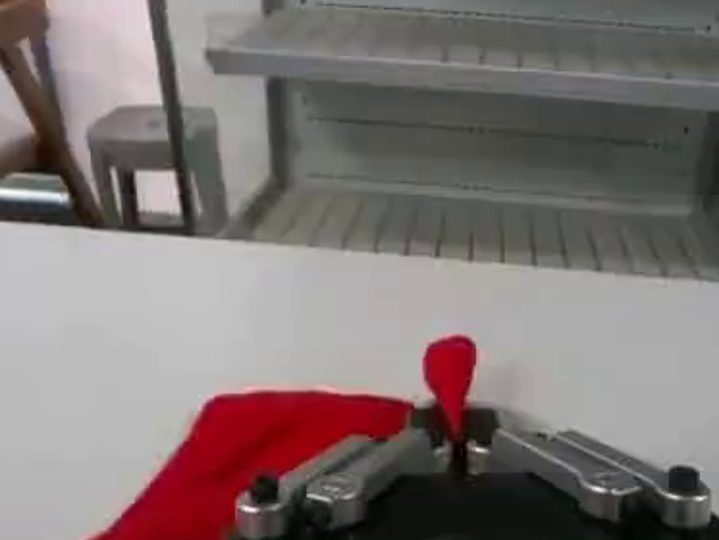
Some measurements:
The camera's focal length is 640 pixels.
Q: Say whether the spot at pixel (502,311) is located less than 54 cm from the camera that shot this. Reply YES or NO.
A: YES
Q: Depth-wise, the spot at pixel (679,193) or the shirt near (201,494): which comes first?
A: shirt near (201,494)
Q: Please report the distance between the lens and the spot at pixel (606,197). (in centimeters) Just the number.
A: 130.4
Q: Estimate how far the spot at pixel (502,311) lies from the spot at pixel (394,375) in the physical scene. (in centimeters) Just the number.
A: 6.6
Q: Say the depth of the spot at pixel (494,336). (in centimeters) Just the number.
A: 26.8
